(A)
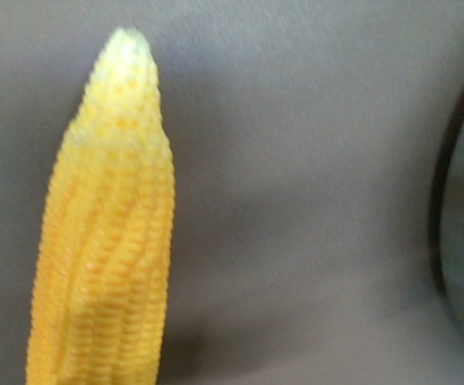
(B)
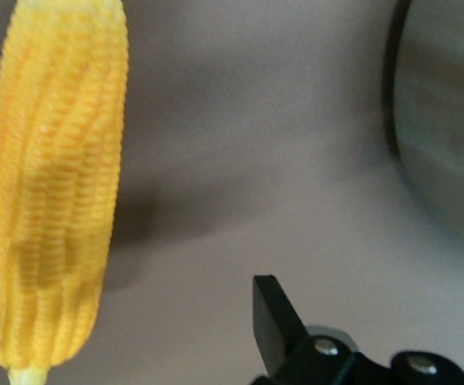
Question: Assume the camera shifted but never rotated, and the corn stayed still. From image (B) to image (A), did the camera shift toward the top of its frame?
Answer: yes

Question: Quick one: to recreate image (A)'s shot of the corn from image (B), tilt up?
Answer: yes

